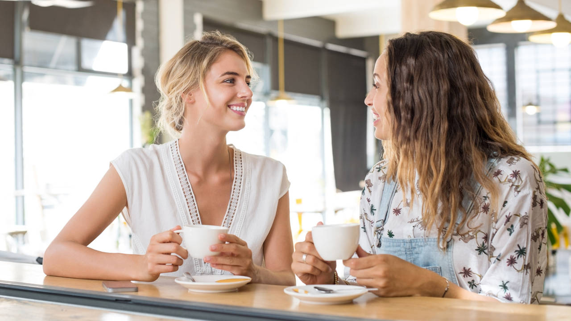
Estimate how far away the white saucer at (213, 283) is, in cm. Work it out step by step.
Endpoints: (175, 281), (250, 281)
Physical size ≈ 16.5 cm
Apparent size = 250 - 175 = 75 px
Focal length ≈ 610 px
Depth = focal length × physical size / apparent size = 610 × 16.5 / 75 = 134.2 cm
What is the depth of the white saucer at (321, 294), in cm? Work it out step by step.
Endpoints: (284, 292), (368, 292)
Physical size ≈ 16.6 cm
Apparent size = 368 - 284 = 84 px
Depth = focal length × physical size / apparent size = 610 × 16.6 / 84 = 120.5 cm
